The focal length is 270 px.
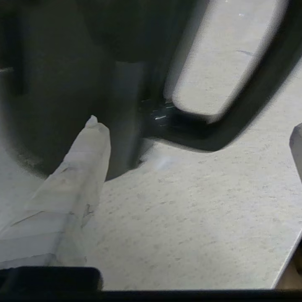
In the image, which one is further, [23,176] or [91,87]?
[23,176]

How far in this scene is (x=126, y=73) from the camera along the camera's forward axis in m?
0.134

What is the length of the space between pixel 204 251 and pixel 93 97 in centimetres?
15.3

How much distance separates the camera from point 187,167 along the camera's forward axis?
255 mm

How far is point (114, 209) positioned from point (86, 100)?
98mm

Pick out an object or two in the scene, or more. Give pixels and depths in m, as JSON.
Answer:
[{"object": "loop handle", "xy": [244, 96], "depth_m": 0.135}]

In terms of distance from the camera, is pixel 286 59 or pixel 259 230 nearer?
pixel 286 59

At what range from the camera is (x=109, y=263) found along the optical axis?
0.193 metres

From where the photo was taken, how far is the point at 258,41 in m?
0.425

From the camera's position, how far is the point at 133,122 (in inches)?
6.37

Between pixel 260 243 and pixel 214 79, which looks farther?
pixel 214 79

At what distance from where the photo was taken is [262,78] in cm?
12.3

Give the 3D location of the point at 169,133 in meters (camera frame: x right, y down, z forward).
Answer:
(0.012, -0.011, 0.166)

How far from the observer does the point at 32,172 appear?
21.0 cm

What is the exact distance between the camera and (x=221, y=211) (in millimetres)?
247

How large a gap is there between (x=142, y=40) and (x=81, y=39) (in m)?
0.027

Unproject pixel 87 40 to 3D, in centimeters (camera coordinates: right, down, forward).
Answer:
(-2.8, -4.8, 12.1)

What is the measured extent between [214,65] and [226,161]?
0.148 meters
